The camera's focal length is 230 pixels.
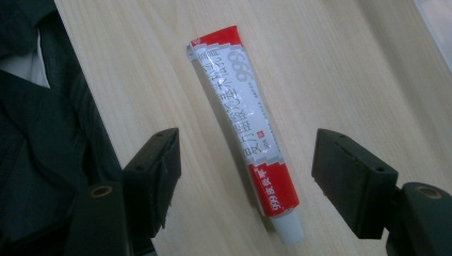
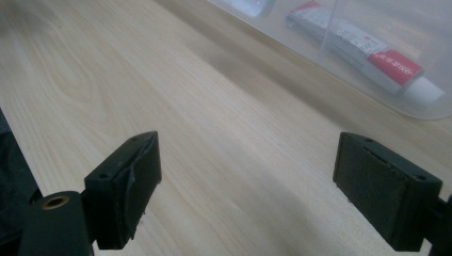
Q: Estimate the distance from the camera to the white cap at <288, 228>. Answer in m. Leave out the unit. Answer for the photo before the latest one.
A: 0.123
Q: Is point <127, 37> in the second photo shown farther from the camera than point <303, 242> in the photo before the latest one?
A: Yes
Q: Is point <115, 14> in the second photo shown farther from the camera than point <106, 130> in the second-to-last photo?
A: Yes
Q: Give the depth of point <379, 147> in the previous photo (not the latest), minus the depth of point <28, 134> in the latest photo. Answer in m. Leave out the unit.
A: -0.042
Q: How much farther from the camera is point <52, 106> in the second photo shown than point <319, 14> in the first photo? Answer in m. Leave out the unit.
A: 0.047
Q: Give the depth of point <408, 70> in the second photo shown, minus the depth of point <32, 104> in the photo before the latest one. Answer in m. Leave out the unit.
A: -0.065
